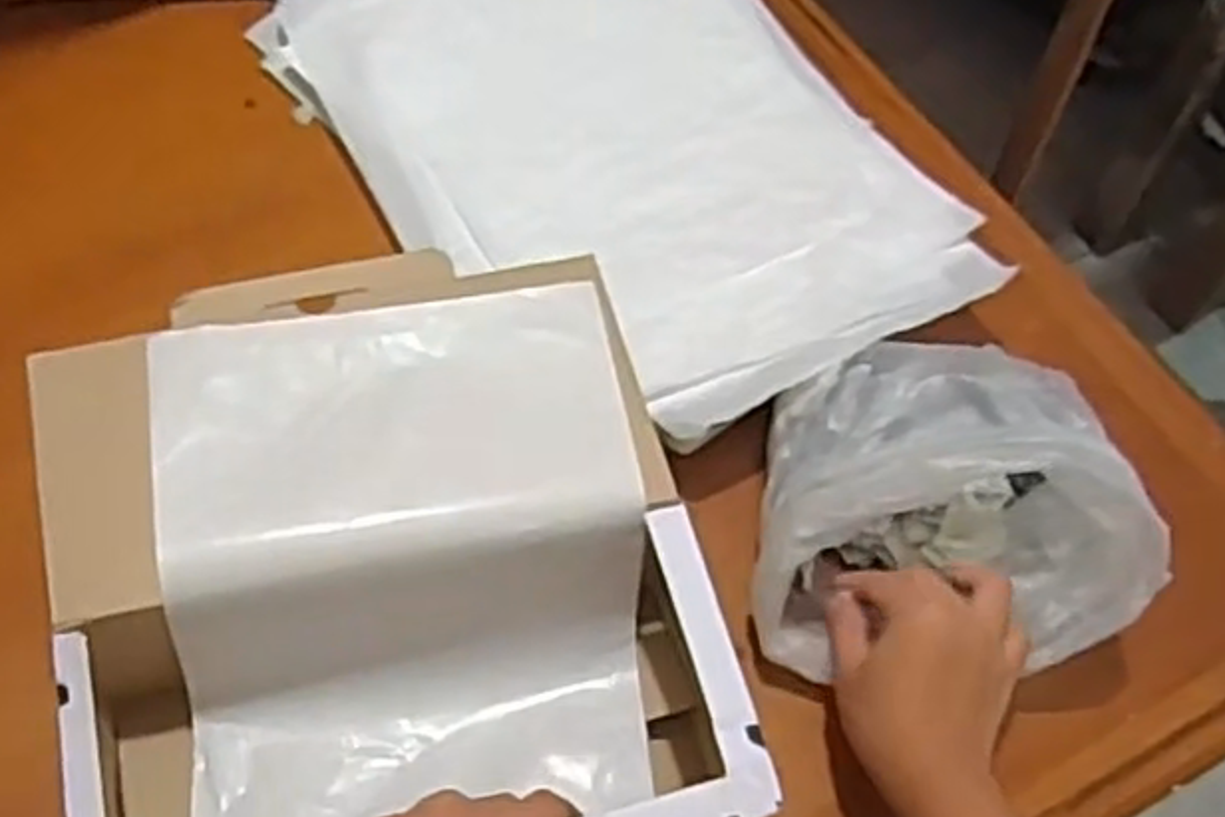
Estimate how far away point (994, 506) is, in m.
0.573
